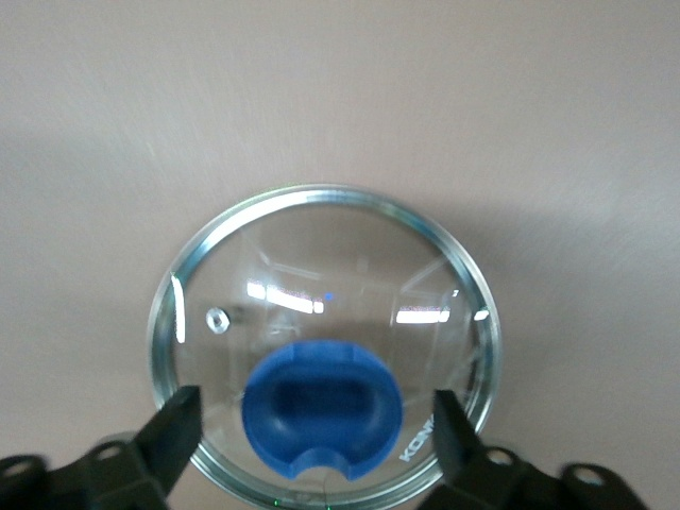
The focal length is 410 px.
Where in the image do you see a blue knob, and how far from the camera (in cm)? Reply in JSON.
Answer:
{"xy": [319, 409], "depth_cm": 15.8}

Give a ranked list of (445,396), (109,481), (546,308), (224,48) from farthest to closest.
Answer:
(546,308) > (224,48) > (445,396) > (109,481)

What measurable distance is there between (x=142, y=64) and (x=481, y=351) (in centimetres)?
21.0

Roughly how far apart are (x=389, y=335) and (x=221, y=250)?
0.091m

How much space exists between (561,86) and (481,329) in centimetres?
12.0

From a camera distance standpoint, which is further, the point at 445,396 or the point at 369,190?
the point at 369,190

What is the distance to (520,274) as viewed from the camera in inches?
8.00

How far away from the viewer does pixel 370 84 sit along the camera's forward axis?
0.188 meters

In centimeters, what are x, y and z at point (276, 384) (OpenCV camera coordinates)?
(-2.5, 4.7, 15.4)

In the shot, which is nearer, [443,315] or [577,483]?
[577,483]

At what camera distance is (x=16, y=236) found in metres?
0.197

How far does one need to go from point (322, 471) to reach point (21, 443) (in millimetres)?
158

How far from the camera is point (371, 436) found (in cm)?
15.9

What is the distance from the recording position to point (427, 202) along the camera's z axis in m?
0.197

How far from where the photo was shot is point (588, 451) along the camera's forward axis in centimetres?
21.9

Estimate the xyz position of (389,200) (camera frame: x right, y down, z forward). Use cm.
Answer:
(2.2, -2.8, 19.4)

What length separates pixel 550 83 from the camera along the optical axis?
0.189 meters

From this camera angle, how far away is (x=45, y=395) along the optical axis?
210 mm
